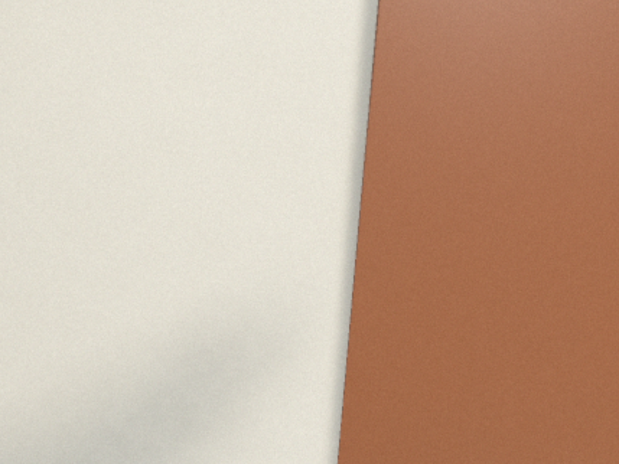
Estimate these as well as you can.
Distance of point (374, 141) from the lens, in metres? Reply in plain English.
From the lens, point (374, 141) is about 0.131 metres away.
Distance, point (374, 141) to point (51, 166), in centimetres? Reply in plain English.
The real-world distance between point (374, 141) and point (51, 166) is approximately 6.0 centimetres.
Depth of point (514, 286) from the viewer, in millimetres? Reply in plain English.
The camera sees point (514, 286) at a depth of 153 millimetres.
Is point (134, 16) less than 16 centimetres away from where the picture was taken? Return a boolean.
True
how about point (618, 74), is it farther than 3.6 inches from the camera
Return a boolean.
True
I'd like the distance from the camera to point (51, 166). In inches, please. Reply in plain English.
The estimated depth of point (51, 166) from the camera is 5.4 inches.
